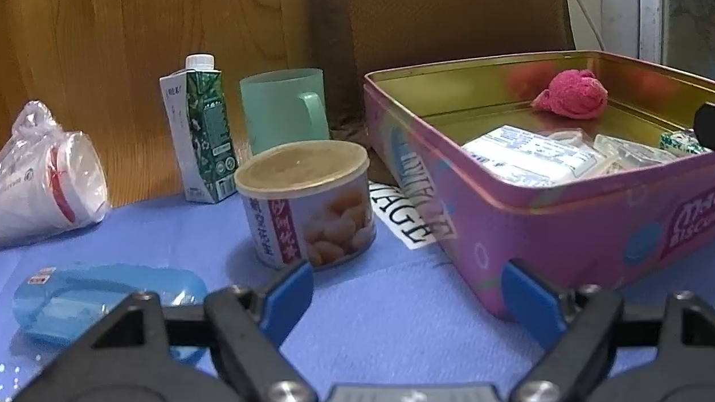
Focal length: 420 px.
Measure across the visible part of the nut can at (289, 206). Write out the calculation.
Real span ≈ 7.1 cm
Endpoints: (245, 210), (369, 200)
Span in pixels = √((369 − 245)² + (210 − 200)²) = 124 px
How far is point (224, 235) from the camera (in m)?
0.277
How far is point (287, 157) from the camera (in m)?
0.259
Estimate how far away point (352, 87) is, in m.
0.432
